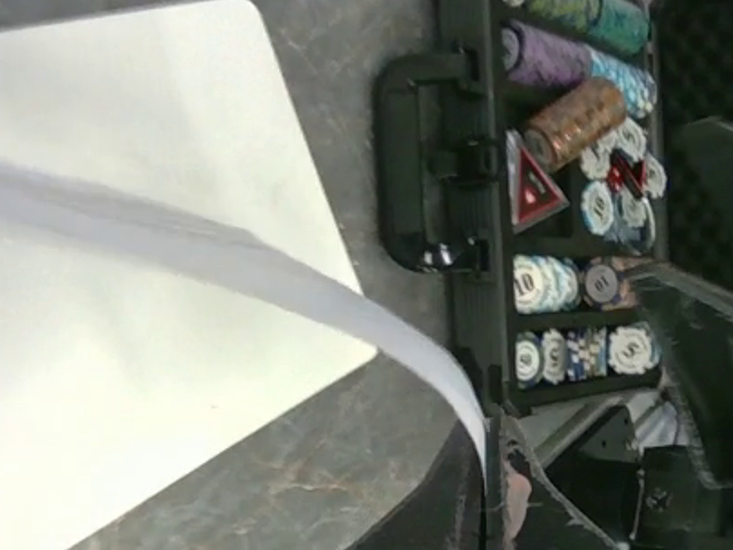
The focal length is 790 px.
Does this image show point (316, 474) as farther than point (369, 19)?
No

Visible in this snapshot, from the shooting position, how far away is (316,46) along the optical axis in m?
0.485

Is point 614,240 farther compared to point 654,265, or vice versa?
point 614,240

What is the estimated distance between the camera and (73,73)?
392 mm

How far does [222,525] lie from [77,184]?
0.184 m

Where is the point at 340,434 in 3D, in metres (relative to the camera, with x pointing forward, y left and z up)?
(0.472, 0.014, -0.096)

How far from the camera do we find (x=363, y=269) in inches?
19.52

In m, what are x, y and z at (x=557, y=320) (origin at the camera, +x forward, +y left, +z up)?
(0.546, -0.137, -0.032)

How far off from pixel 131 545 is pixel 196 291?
128 millimetres

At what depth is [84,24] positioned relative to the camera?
0.398 metres

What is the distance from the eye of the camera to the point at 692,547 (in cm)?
48.7

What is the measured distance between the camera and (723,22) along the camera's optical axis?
616 millimetres

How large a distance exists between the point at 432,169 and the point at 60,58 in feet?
0.713

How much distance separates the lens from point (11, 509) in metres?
0.357

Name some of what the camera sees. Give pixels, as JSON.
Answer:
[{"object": "sheet", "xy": [449, 382]}]

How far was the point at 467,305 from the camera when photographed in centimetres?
52.0

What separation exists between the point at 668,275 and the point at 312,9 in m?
0.322

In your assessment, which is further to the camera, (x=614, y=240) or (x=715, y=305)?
(x=614, y=240)
